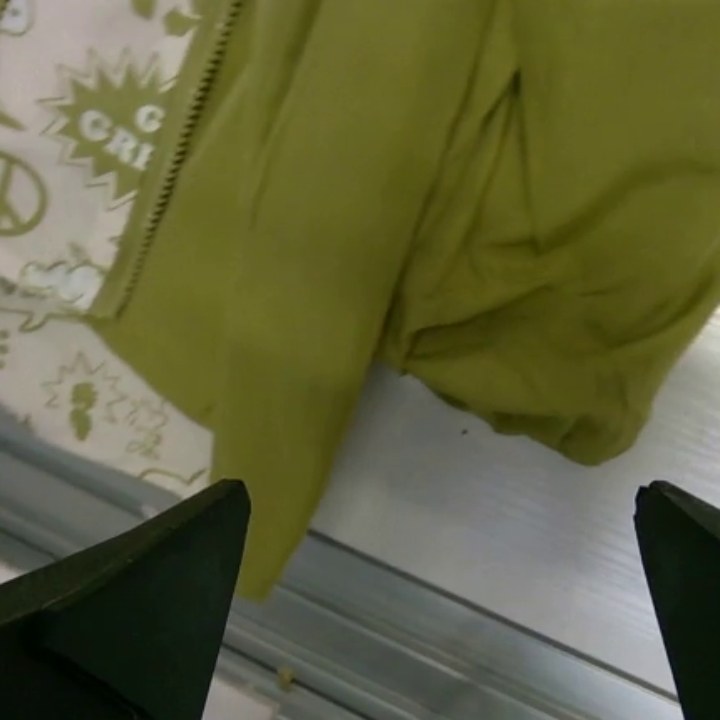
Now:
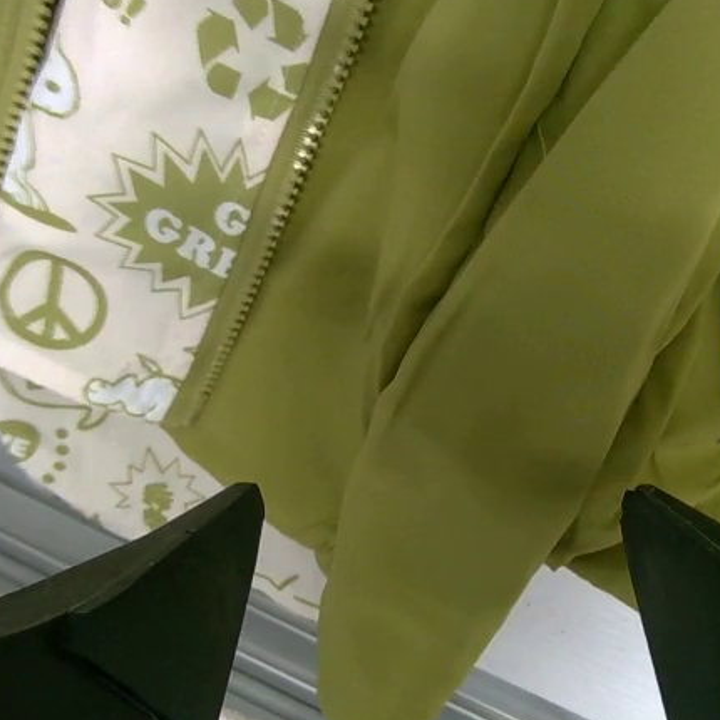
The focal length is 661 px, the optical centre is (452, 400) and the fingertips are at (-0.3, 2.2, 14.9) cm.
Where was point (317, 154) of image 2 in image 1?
[223, 54]
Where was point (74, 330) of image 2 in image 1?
[18, 220]
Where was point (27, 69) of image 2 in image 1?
out of view
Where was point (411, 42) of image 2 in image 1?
out of view
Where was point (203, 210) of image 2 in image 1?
[127, 112]
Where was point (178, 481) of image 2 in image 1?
[104, 382]
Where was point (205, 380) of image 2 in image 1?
[128, 274]
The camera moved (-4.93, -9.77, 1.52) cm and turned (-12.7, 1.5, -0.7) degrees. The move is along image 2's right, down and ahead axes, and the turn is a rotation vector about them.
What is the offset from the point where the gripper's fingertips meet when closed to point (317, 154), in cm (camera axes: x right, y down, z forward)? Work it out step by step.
In image 1: (223, 54)
Lens distortion: small
With the camera's turn undone = (223, 54) rotated by (12.7, -1.5, 0.7) degrees = (170, -170)
Disparity in y = -170 - 154 = -324 px
Pixels from centre = -170 - 400 = -570 px
Depth = (focal length * move down - pixels from centre * move ahead) / disparity = (661 * (-9.77) - (-570) * 1.52) / (-324) = (-6457.97 - (-866.4)) / (-324) = -5591.57 / (-324) = 17.3 cm
Right of the camera = (x - centre x) * depth / focal length = (317 - 452) * 17.3 / 661 = -3.5 cm
Down from the camera = (y - centre y) * depth / focal length = (154 - 400) * 17.3 / 661 = -6.4 cm
From the fingertips = (right, down, depth) - fingertips = (-3.5, -6.4, 17.3) - (-0.3, 2.2, 14.9) = (-3.2, -8.6, 2.4) cm
Between the fingers? no
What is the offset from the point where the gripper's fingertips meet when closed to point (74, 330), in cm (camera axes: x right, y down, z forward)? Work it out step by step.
In image 1: (18, 220)
Lens distortion: small
With the camera's turn undone = (18, 220) rotated by (12.7, -1.5, 0.7) degrees = (-47, 38)
Disparity in y = 38 - 330 = -292 px
Pixels from centre = 38 - 400 = -362 px
Depth = (focal length * move down - pixels from centre * move ahead) / disparity = (661 * (-9.77) - (-362) * 1.52) / (-292) = (-6457.97 - (-550.24)) / (-292) = -5907.73 / (-292) = 20.2 cm
Right of the camera: about -11.7 cm
Down from the camera: about -2.1 cm
From the fingertips = (right, down, depth) - fingertips = (-11.7, -2.1, 20.2) - (-0.3, 2.2, 14.9) = (-11.4, -4.3, 5.3) cm
Between the fingers? no
